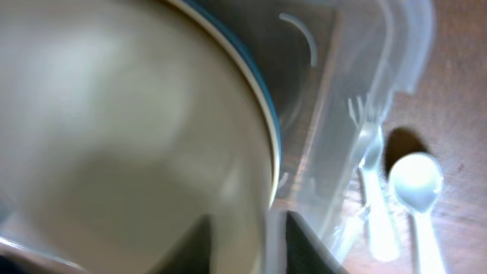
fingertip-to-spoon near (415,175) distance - 0.154 m
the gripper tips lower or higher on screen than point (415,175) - lower
